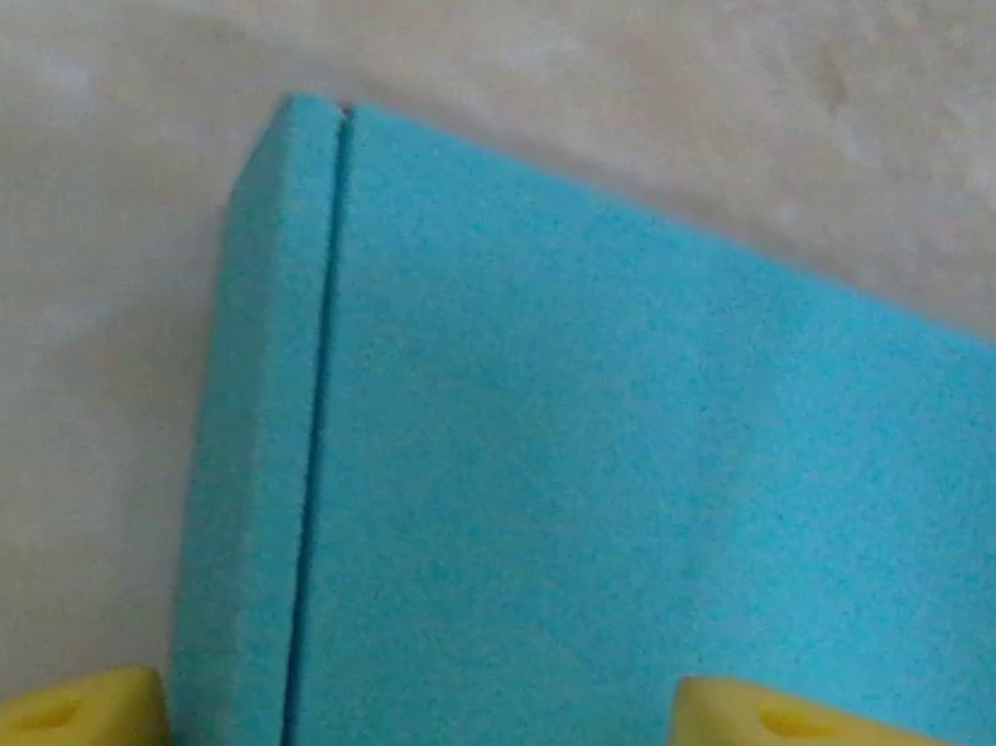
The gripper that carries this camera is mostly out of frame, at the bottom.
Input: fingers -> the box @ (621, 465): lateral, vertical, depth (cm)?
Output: Approximately 2.3 cm to the right, 1.6 cm up and 2.3 cm forward.
